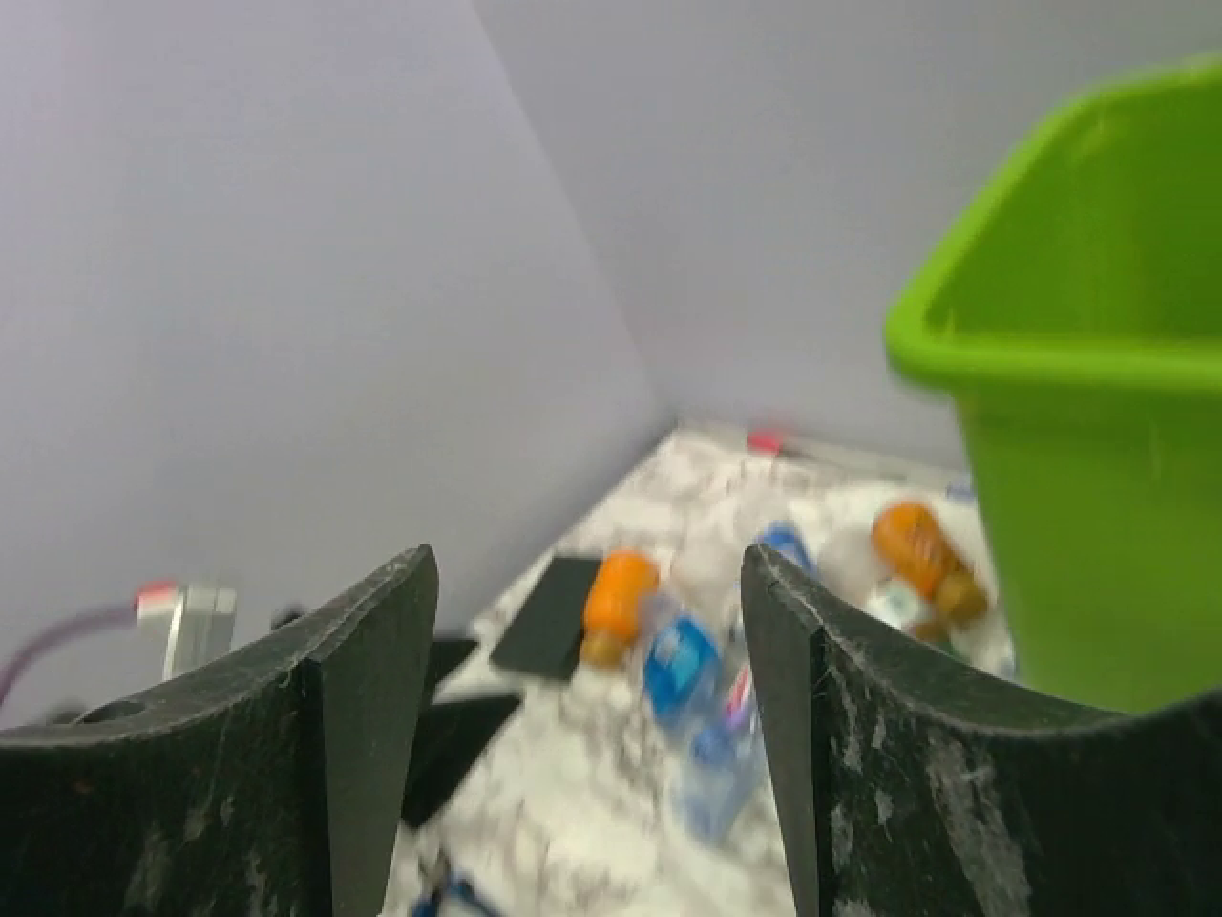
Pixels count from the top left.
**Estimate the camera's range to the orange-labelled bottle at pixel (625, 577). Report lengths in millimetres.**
759 millimetres, roughly.

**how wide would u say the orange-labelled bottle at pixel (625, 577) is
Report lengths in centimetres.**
Approximately 5.5 centimetres.

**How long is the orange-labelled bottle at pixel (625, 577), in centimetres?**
Maybe 11.8 centimetres.

